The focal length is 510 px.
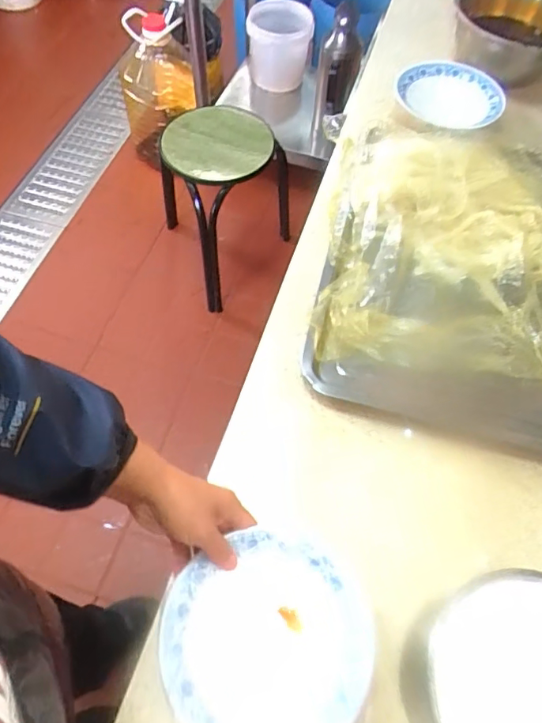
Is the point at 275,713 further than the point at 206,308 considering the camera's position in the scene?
No

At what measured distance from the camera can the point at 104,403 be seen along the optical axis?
372mm

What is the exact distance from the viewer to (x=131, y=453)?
1.305ft

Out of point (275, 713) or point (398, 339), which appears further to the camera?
point (398, 339)

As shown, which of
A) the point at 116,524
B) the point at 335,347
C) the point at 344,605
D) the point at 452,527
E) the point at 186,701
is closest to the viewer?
the point at 186,701

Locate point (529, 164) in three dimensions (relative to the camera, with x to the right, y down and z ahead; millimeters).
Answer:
(375, -286, 744)

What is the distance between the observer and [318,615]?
0.429 m

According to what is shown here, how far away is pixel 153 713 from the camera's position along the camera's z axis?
1.365 feet

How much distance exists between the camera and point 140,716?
41.4 centimetres

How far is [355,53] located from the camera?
141.7 centimetres

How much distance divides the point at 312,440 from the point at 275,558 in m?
0.148

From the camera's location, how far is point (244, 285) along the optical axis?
1.521 metres

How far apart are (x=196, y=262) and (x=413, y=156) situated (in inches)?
38.63

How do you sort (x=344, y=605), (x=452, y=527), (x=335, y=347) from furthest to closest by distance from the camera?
(x=335, y=347)
(x=452, y=527)
(x=344, y=605)

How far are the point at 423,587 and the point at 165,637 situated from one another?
0.800ft

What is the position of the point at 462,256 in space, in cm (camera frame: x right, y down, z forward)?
(24.4, -13.3, 65.4)

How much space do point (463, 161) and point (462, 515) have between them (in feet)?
1.444

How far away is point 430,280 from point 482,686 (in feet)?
1.440

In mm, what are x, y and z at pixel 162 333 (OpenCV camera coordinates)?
(-368, -95, 1736)

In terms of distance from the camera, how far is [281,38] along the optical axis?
1.698 meters

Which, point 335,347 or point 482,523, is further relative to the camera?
point 335,347

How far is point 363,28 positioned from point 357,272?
3.622 feet

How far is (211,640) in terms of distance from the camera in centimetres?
42.1
